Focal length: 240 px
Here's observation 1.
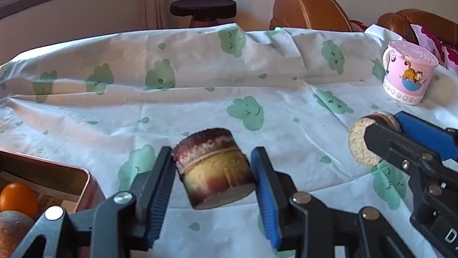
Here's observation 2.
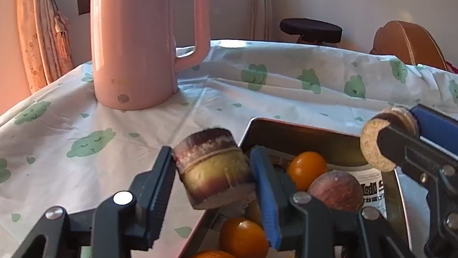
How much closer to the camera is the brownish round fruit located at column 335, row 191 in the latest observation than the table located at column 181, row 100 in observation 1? 15.4cm
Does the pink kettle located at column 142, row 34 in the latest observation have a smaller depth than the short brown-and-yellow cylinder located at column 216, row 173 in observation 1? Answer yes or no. no
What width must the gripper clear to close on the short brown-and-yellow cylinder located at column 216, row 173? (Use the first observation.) approximately 3.1cm
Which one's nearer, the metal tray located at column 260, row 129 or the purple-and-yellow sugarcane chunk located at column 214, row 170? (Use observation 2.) the purple-and-yellow sugarcane chunk
